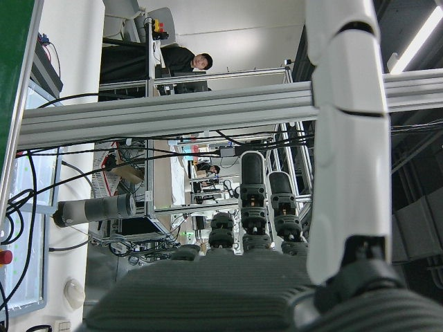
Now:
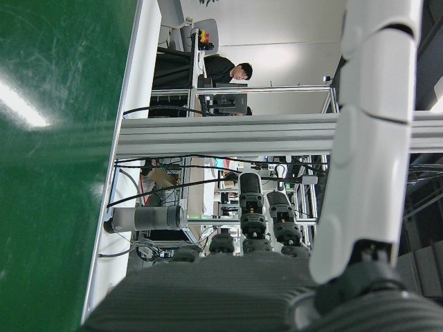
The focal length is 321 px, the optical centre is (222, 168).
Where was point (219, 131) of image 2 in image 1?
[139, 112]
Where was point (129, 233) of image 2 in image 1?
[84, 226]
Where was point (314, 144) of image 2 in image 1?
[231, 117]
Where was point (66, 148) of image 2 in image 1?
out of view
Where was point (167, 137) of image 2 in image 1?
[89, 122]
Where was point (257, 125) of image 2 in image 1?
[176, 104]
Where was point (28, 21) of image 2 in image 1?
out of view
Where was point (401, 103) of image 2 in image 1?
moved
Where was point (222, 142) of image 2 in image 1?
[143, 123]
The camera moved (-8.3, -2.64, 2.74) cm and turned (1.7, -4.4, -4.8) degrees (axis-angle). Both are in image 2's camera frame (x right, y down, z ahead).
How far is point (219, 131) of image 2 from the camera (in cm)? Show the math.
In image 1: (139, 112)
Lens distortion: small
Without the rotation = (139, 112) rotated by (-1.7, 4.4, 4.8) degrees = (170, 117)
Shift in x = 170 - 219 = -49 px
Pixels from centre = 170 - 222 = -52 px
Depth = (focal length × move right - pixels from centre × move ahead) / shift = (321 × (-8.3) - (-52) × 2.74) / (-49) = (-2664.3 - (-142.48)) / (-49) = -2521.82 / (-49) = 51.5 cm
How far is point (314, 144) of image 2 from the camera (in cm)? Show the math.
In image 1: (231, 117)
Lens distortion: small
Without the rotation = (231, 117) rotated by (-1.7, 4.4, 4.8) degrees = (260, 128)
Shift in x = 260 - 314 = -54 px
Pixels from centre = 260 - 222 = 38 px
Depth = (focal length × move right - pixels from centre × move ahead) / shift = (321 × (-8.3) - 38 × 2.74) / (-54) = (-2664.3 - 104.12) / (-54) = -2768.42 / (-54) = 51.3 cm
